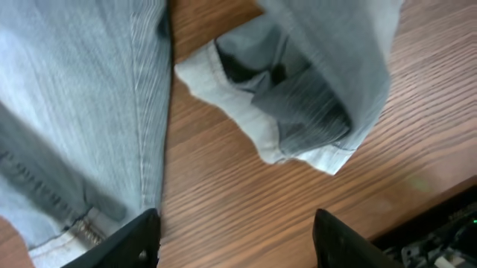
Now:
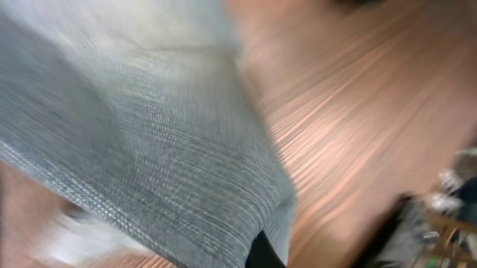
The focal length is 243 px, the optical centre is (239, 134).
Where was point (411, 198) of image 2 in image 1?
out of view
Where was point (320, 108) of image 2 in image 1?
out of view
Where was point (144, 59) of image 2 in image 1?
out of view
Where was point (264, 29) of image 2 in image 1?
out of view
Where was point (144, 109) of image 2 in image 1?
out of view
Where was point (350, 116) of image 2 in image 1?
out of view
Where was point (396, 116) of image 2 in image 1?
out of view
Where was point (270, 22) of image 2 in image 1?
out of view
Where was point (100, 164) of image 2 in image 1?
[259, 46]
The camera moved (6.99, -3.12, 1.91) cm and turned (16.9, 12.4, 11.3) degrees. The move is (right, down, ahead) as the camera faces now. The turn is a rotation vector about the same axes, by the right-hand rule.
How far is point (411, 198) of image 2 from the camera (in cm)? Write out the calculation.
In image 1: out of view, so can't triangulate
Estimated depth ≈ 38.5 cm
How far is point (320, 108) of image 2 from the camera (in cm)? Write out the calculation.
In image 1: out of view, so can't triangulate
Estimated depth ≈ 28.4 cm
